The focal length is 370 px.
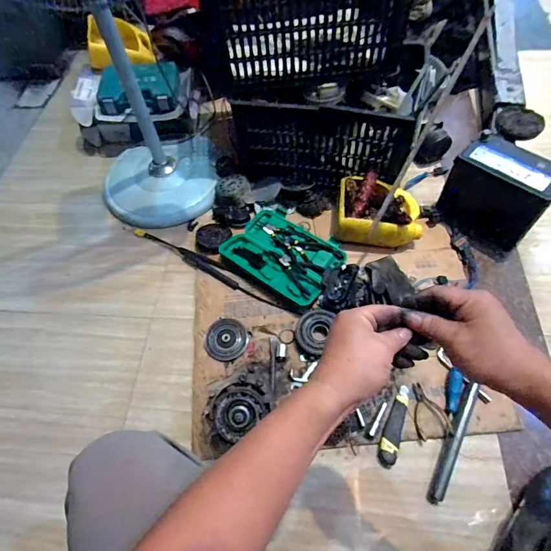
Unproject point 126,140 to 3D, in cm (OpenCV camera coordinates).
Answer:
(-54.8, -49.8, 137.8)

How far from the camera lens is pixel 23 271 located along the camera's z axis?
43.77 inches

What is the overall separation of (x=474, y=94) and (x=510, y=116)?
0.964 feet

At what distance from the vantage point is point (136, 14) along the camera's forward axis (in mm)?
1321

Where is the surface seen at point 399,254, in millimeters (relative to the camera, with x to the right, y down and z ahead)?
(331, -56, 1003)

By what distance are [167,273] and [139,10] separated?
0.984m

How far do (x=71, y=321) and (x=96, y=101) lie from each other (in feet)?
2.514

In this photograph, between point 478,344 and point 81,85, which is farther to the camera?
point 81,85

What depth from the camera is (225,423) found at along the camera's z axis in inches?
25.68

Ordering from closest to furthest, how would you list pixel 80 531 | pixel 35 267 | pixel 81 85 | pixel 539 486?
1. pixel 80 531
2. pixel 539 486
3. pixel 35 267
4. pixel 81 85

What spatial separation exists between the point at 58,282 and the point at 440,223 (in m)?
1.087

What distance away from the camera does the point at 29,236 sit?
117.0 cm

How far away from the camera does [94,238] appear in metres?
1.163

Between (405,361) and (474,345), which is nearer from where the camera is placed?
(474,345)

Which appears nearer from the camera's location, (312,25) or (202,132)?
(312,25)

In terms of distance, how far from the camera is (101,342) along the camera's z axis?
0.943 meters

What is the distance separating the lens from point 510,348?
0.331 metres

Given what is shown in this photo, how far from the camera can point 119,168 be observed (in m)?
1.240

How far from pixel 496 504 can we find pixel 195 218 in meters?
0.998

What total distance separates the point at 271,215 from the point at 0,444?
855 millimetres

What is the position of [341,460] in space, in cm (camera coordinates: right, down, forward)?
(13.6, 38.4, 77.9)

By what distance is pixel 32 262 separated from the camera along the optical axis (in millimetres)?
1129

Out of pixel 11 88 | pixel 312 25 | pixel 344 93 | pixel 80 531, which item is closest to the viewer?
pixel 80 531
